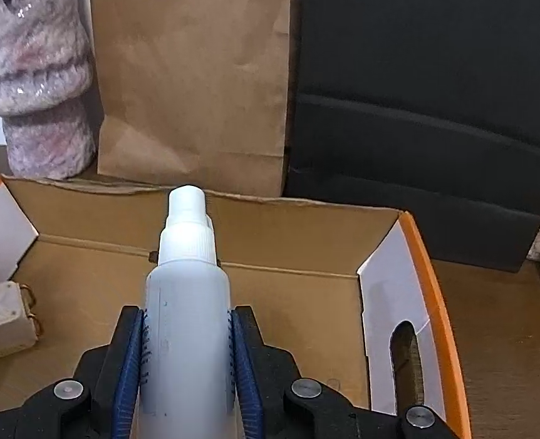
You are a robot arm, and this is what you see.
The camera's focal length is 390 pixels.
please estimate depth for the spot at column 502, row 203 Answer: About 30.0 centimetres.
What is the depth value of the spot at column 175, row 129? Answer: About 35.3 centimetres.
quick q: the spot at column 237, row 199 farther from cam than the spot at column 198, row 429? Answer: Yes.
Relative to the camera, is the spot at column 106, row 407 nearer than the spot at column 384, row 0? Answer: Yes.
